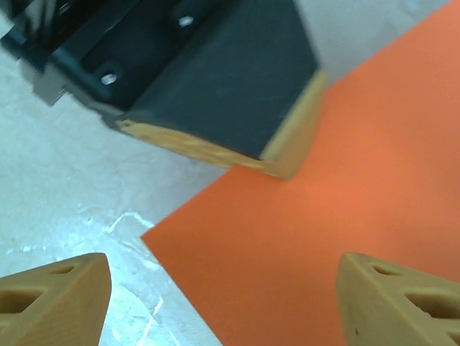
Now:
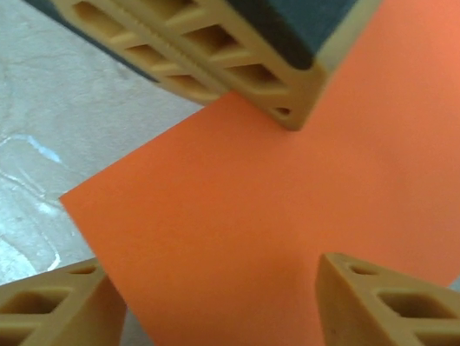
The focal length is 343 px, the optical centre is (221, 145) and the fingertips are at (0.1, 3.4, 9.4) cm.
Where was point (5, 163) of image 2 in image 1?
[121, 234]
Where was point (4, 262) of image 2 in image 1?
[127, 303]
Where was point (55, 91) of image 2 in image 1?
[149, 179]
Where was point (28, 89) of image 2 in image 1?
[131, 179]
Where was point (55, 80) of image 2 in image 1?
[148, 170]
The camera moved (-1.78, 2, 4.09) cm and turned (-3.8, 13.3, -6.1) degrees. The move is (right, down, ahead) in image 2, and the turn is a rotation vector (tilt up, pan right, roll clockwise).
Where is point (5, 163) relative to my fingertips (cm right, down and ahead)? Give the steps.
Same point in image 1: (121, 234)
Lens distortion: small
Corrected for the turn = (121, 234) rotated by (3.8, -13.3, 6.1) degrees = (20, 202)
Parallax in y = 202 - 163 = 39 px
Pixels from centre = 202 - 145 = 57 px
Depth = (focal length * move down - pixels from centre * move ahead) / parallax = (343 * 2 - 57 * 4.09) / 39 = (686 - 233.13) / 39 = 452.87 / 39 = 11.6 cm
Right of the camera = (x - centre x) * depth / focal length = (5 - 221) * 11.6 / 343 = -7.3 cm
Down from the camera = (y - centre y) * depth / focal length = (163 - 145) * 11.6 / 343 = 0.6 cm
From the fingertips = (right, down, depth) - fingertips = (-7.3, 0.6, 11.6) - (0.1, 3.4, 9.4) = (-7.4, -2.8, 2.2) cm
Would the fingertips close on that exact spot? no
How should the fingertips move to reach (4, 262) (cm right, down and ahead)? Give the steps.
Same point in image 1: (127, 303)
Lens distortion: small, but the parallax is too slight for a reliable depth
Depth by eye ≈ 11.2 cm
Right of the camera = (x - centre x) * depth / focal length = (4 - 221) * 11.2 / 343 = -7.1 cm
Down from the camera = (y - centre y) * depth / focal length = (262 - 145) * 11.2 / 343 = 3.8 cm
From the fingertips = (right, down, depth) - fingertips = (-7.1, 3.8, 11.2) - (0.1, 3.4, 9.4) = (-7.2, 0.4, 1.8) cm
Would the fingertips close on that exact spot? no
